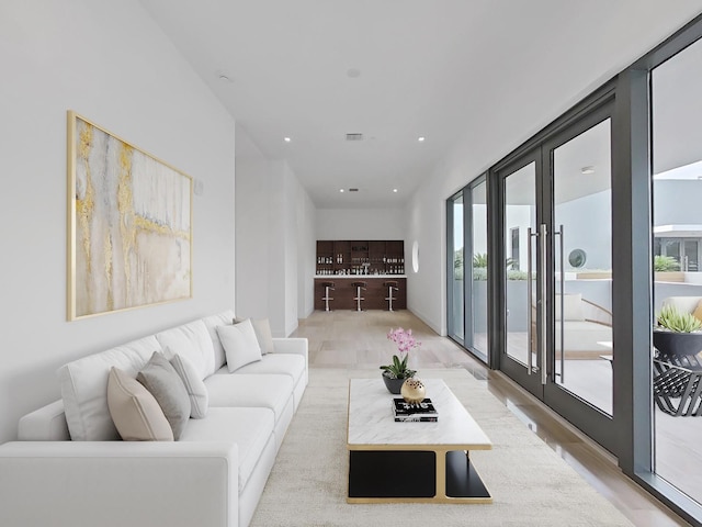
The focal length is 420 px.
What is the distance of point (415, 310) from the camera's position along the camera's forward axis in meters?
10.8

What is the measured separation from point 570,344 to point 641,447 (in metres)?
1.04

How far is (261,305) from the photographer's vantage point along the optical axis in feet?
23.7

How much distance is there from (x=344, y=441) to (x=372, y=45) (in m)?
3.19

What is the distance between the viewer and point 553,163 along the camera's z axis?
12.1ft

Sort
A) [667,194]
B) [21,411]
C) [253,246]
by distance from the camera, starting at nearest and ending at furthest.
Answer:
[21,411] → [667,194] → [253,246]

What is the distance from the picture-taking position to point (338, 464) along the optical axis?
267 centimetres

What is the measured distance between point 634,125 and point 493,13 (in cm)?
138

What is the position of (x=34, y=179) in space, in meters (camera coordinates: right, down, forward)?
(-1.53, -0.41, 2.05)

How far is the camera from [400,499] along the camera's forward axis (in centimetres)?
225

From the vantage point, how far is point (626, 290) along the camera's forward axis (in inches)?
100

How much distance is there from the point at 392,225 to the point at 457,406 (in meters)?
10.9

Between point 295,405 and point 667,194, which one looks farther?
point 295,405

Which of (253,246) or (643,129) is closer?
(643,129)

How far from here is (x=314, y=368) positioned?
518 cm

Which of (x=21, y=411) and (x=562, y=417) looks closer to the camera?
(x=21, y=411)

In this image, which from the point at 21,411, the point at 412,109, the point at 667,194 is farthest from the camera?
the point at 412,109

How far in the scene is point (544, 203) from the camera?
12.4 ft

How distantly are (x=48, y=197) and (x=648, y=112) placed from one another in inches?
132

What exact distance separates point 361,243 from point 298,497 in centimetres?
1122

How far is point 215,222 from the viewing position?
4621mm

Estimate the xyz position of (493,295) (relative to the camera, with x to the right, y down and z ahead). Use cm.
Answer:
(169, 38, 503)

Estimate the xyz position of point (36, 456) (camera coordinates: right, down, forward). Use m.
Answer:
(-1.23, 0.75, 1.66)
